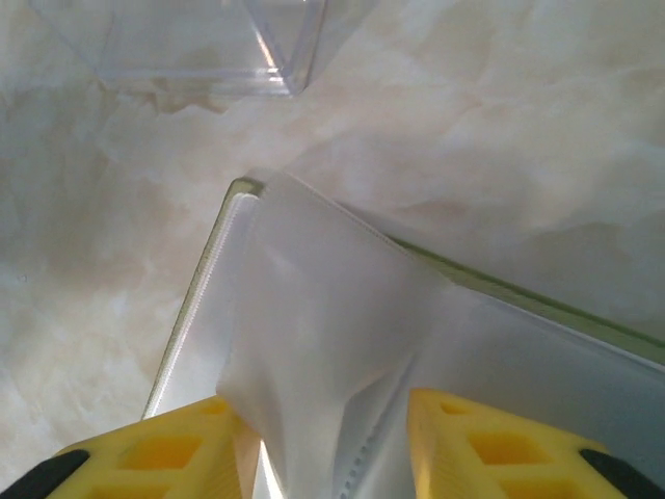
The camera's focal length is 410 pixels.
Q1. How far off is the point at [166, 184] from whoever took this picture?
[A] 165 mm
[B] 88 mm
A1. A

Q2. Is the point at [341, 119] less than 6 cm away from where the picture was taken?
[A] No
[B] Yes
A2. A

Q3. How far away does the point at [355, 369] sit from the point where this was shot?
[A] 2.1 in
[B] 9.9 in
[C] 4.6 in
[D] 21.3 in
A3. C

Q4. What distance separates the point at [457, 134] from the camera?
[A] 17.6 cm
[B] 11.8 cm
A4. B

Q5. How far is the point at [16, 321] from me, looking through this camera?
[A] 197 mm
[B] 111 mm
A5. A

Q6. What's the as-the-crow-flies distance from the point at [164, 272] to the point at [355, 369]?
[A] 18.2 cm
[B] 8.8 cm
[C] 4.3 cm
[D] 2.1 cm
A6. B

